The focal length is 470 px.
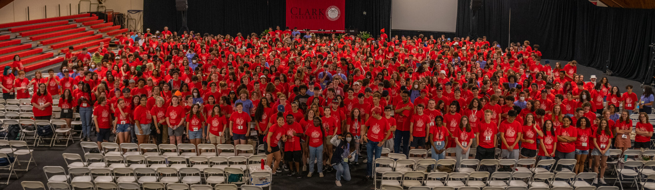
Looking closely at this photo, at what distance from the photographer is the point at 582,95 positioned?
10.6 meters

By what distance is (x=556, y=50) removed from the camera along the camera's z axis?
2450 cm

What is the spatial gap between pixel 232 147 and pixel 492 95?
5.31m

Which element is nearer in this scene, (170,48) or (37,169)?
(37,169)

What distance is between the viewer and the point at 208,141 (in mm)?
9953

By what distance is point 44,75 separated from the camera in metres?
16.8

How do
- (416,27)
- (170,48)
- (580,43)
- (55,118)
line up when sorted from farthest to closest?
(416,27) → (580,43) → (170,48) → (55,118)

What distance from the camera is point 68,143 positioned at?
10.8 m

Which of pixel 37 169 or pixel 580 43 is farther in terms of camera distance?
pixel 580 43

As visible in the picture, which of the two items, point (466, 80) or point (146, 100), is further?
point (466, 80)

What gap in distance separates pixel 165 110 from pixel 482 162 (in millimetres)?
6245

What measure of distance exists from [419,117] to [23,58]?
57.2 feet

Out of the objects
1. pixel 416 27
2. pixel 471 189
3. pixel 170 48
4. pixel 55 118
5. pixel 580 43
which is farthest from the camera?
pixel 416 27

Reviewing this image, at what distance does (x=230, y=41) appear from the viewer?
63.5ft

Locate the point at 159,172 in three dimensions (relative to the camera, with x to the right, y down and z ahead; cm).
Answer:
(-273, 126, 760)

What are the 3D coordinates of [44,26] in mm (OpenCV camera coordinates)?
(-14032, -3383, 23156)

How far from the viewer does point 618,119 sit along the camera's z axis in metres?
9.30

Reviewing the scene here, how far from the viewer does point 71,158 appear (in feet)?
27.0

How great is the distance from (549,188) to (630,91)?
215 inches

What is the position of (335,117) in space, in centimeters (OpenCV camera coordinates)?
(16, 43, 902)

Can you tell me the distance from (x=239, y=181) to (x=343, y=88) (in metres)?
3.66

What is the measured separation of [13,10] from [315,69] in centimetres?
1837

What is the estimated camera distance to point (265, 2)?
2938 centimetres
